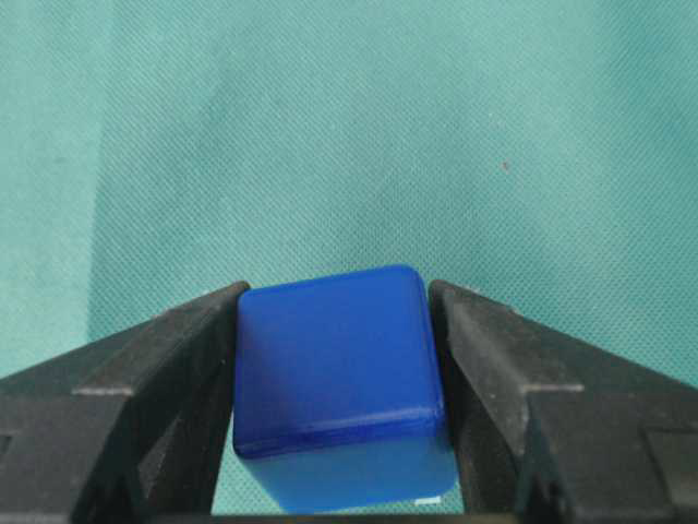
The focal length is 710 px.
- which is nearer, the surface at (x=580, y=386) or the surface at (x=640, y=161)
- Should be the surface at (x=580, y=386).
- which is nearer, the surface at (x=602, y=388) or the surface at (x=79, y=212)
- Should be the surface at (x=602, y=388).
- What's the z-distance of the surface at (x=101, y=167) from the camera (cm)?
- Approximately 21.3 centimeters.
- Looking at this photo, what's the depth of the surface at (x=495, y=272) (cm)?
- Somewhere near 20.5 centimeters.
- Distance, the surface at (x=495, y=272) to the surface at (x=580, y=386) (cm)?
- Looks like 11.6 centimeters.
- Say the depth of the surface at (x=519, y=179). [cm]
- 20.9 centimeters, roughly.
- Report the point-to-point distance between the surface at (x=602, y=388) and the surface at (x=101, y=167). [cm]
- I get 16.8 centimeters.
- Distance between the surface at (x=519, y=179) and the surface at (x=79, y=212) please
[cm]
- Around 13.1 centimeters, point to point.
